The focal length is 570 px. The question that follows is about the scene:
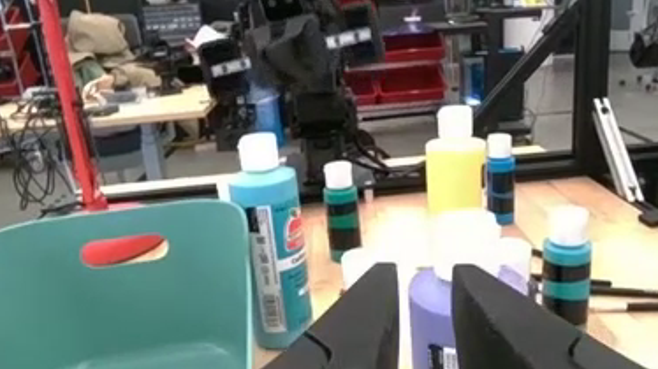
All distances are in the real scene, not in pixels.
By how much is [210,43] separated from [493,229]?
0.441 meters

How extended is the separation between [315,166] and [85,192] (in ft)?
0.903

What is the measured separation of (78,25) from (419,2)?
7.846ft

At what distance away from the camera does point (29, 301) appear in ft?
1.341

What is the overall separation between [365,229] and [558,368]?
602 millimetres

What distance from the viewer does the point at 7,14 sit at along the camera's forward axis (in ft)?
13.725

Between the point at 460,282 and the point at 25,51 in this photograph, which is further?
the point at 25,51

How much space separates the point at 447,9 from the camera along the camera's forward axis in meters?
4.315

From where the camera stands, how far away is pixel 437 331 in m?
0.220

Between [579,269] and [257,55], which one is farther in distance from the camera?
[257,55]

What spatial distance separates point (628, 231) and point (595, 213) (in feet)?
0.197

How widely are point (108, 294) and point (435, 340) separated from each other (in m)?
0.293

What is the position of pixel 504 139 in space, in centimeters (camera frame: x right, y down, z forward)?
(19.3, -4.9, 61.4)

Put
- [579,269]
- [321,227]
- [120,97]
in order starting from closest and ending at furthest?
1. [579,269]
2. [321,227]
3. [120,97]

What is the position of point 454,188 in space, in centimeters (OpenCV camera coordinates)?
(10.1, 0.4, 44.9)

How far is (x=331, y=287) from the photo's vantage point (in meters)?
0.535

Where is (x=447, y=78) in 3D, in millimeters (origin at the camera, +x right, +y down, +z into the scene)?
(941, -837, 4443)

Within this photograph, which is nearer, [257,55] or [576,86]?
[257,55]

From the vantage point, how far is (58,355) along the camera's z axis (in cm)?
42.3

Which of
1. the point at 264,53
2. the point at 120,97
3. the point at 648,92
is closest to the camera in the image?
the point at 264,53

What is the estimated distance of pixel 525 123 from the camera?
4.209 metres

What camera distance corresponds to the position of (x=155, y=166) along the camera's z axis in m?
2.466

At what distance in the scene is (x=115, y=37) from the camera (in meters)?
3.032
